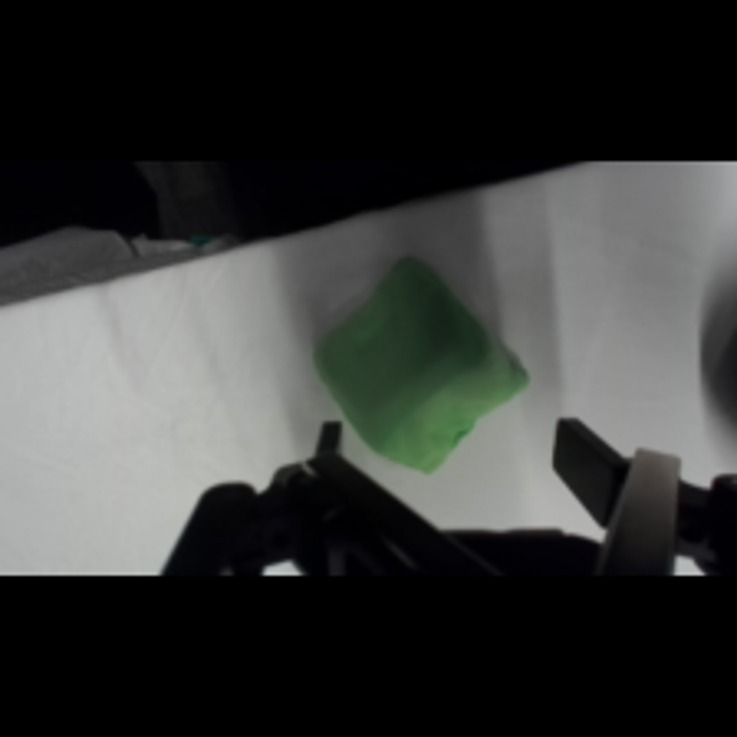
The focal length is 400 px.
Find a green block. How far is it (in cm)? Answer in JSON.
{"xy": [412, 370], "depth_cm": 20.0}
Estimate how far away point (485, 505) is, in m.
0.239
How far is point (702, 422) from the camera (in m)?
0.227
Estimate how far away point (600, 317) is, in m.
0.214
